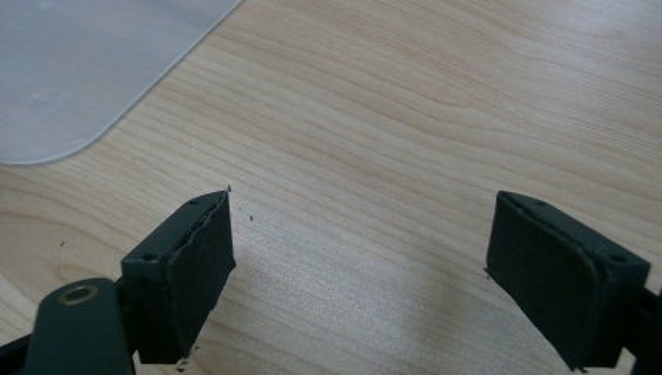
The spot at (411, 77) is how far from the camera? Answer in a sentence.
The camera is 6.1 in from the spot at (411, 77).
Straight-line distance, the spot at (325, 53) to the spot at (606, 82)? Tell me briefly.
5.4 in
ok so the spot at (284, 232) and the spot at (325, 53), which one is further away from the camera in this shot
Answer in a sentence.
The spot at (325, 53) sits farther back.
